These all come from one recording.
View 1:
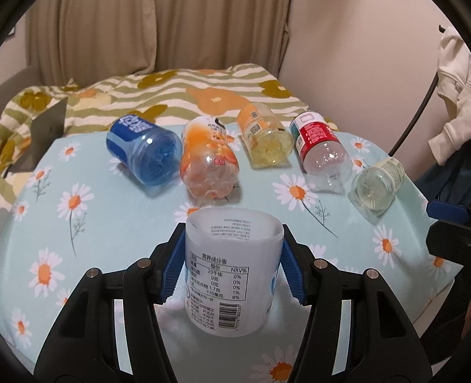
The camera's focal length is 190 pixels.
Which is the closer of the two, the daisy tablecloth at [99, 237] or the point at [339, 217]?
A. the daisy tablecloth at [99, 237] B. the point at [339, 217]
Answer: A. the daisy tablecloth at [99, 237]
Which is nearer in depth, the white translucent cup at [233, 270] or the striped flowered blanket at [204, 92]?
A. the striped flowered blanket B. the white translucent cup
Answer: B. the white translucent cup
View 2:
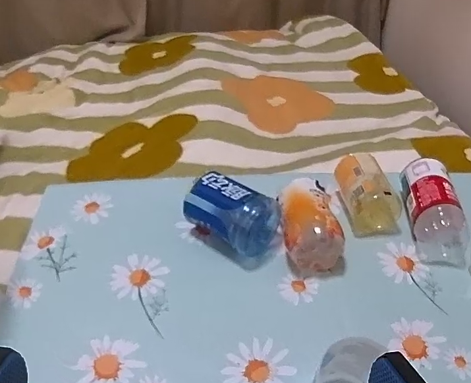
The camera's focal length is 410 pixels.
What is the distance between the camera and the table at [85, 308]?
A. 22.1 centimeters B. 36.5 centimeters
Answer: B. 36.5 centimeters
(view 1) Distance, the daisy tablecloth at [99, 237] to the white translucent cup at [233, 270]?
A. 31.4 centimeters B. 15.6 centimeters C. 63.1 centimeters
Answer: B. 15.6 centimeters
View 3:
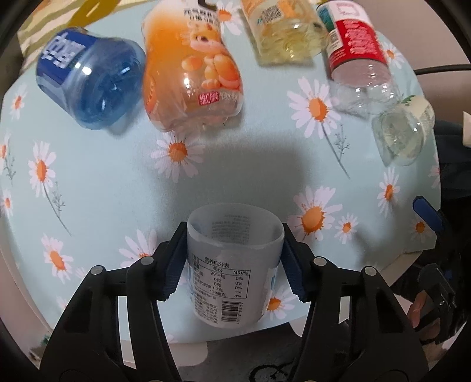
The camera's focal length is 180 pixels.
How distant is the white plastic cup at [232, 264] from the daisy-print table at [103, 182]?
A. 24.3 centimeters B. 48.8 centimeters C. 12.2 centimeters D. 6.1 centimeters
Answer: C. 12.2 centimeters
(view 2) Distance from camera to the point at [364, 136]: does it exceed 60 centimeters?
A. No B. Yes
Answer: B. Yes
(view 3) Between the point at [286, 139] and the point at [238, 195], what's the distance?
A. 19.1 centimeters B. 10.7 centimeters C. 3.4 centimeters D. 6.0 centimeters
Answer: D. 6.0 centimeters
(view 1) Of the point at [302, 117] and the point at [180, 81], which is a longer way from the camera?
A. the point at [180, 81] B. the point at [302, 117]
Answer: A. the point at [180, 81]
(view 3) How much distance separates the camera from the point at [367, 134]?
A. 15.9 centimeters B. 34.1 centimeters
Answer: A. 15.9 centimeters
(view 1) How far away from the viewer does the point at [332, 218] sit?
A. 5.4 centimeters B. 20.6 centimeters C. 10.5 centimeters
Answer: B. 20.6 centimeters
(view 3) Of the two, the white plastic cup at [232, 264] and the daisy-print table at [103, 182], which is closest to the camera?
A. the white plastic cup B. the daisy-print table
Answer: A. the white plastic cup
